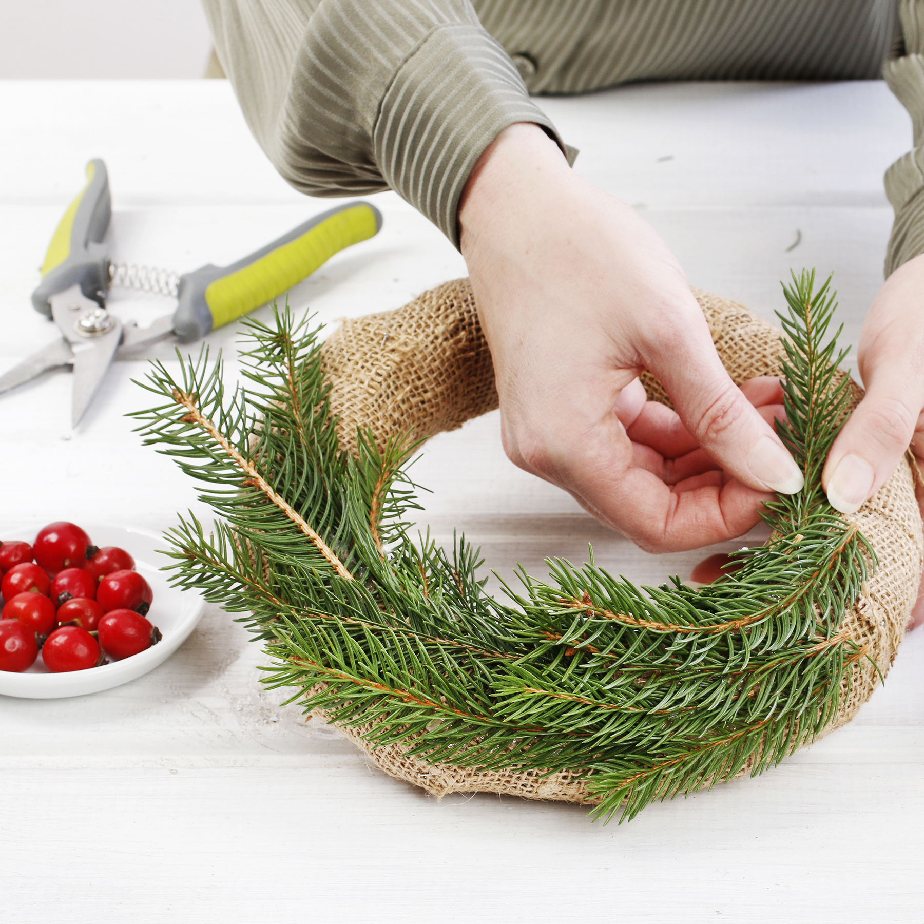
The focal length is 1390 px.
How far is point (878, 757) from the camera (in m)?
0.391
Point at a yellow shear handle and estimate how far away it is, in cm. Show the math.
Location: (288, 263)
Endpoints: (209, 309), (375, 212)
Apparent size = √((375 − 209)² + (309 − 212)²) = 192 px
True size ≈ 7.8 cm
Depth = focal length × true size ÷ apparent size = 1390 × 7.8 ÷ 192 = 56.5 cm
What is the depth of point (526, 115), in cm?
40.8
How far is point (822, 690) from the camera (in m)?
0.355
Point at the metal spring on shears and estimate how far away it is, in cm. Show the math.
Location: (144, 279)
Endpoints: (109, 272), (178, 286)
Apparent size = √((178 − 109)² + (286 − 272)²) = 70 px
True size ≈ 2.9 cm
Depth = focal length × true size ÷ apparent size = 1390 × 2.9 ÷ 70 = 57.6 cm
